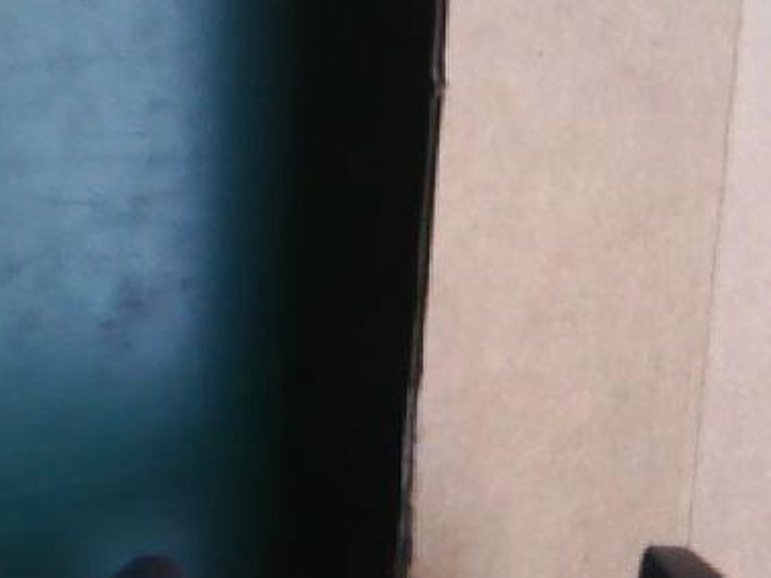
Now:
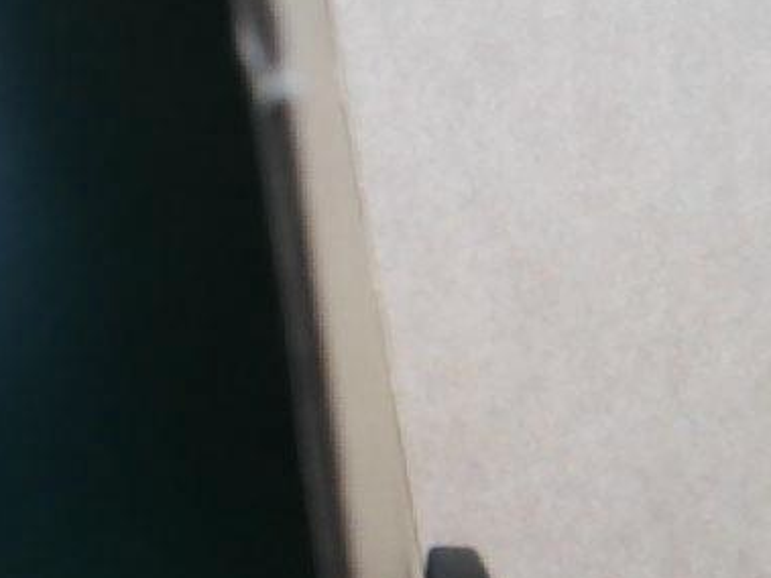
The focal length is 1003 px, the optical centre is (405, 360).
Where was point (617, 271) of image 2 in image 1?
out of view
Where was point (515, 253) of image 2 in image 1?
[753, 221]
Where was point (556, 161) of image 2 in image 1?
out of view
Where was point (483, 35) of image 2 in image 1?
out of view
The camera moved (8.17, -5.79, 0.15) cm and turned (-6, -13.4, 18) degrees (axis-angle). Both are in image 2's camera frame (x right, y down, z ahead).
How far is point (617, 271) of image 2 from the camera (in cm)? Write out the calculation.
In image 1: out of view, so can't triangulate
Depth ~ 19.0 cm
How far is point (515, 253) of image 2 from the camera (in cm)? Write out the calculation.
In image 1: (753, 221)
Lens distortion: small
With the camera's turn undone = (753, 221) rotated by (6, 13.4, -18) degrees = (965, -66)
Shift in x = 965 - 515 = 450 px
Pixels from centre = 965 - 405 = 560 px
Depth = (focal length * move right - pixels from centre * move ahead) / shift = (1003 * 8.17 - 560 * 0.15) / 450 = (8194.51 - 84) / 450 = 8110.51 / 450 = 18.0 cm
